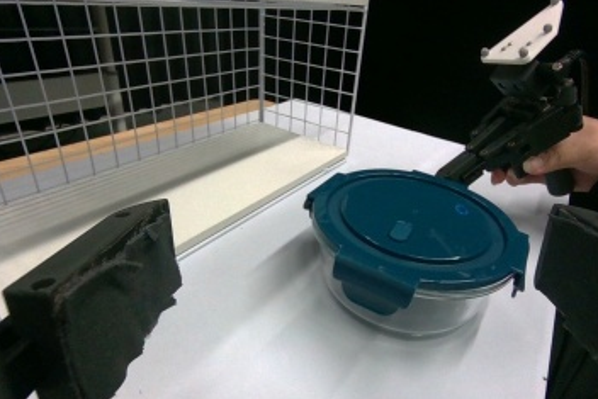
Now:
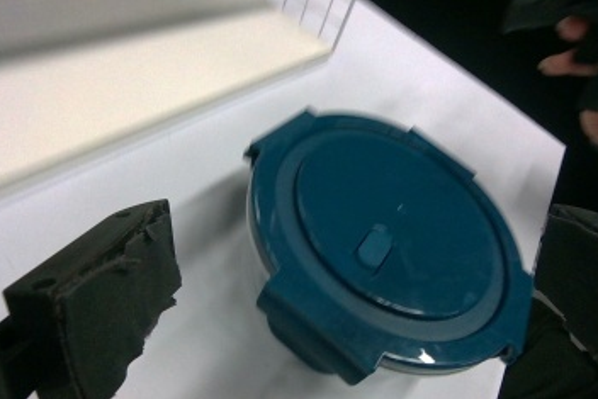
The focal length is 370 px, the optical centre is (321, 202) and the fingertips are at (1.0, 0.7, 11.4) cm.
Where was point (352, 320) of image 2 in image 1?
[393, 265]
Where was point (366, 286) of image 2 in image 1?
[399, 249]
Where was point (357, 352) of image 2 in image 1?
[400, 281]
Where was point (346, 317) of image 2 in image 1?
[389, 264]
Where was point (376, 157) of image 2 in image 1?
[391, 188]
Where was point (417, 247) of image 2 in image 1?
[432, 227]
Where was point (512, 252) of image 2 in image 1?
[506, 222]
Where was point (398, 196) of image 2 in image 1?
[412, 205]
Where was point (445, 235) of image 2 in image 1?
[452, 219]
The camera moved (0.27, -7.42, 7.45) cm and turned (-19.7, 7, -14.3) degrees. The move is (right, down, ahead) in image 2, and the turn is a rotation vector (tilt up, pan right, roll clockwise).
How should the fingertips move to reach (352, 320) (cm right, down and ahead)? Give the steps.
Same point in image 1: (393, 265)
Lens distortion: small
Corrected for the turn = (393, 265) rotated by (19.7, -7, 14.3) degrees = (345, 148)
Shift in y = 148 - 320 = -172 px
Pixels from centre = 148 - 202 = -54 px
Depth = (focal length * move down - pixels from centre * move ahead) / shift = (370 * (-7.42) - (-54) * 7.45) / (-172) = (-2745.4 - (-402.3)) / (-172) = -2343.1 / (-172) = 13.6 cm
Right of the camera = (x - centre x) * depth / focal length = (352 - 321) * 13.6 / 370 = 1.1 cm
Down from the camera = (y - centre y) * depth / focal length = (320 - 202) * 13.6 / 370 = 4.3 cm
From the fingertips = (right, down, depth) - fingertips = (1.1, 4.3, 13.6) - (1.0, 0.7, 11.4) = (0.1, 3.6, 2.2) cm
Between the fingers? no
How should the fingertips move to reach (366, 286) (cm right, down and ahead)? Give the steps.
Same point in image 1: (399, 249)
Lens distortion: small
Corrected for the turn = (399, 249) rotated by (19.7, -7, 14.3) degrees = (355, 134)
Shift in y = 134 - 286 = -152 px
Pixels from centre = 134 - 202 = -68 px
Depth = (focal length * move down - pixels from centre * move ahead) / shift = (370 * (-7.42) - (-68) * 7.45) / (-152) = (-2745.4 - (-506.6)) / (-152) = -2238.8 / (-152) = 14.7 cm
Right of the camera = (x - centre x) * depth / focal length = (366 - 321) * 14.7 / 370 = 1.8 cm
Down from the camera = (y - centre y) * depth / focal length = (286 - 202) * 14.7 / 370 = 3.3 cm
From the fingertips = (right, down, depth) - fingertips = (1.8, 3.3, 14.7) - (1.0, 0.7, 11.4) = (0.8, 2.6, 3.3) cm
Between the fingers? no
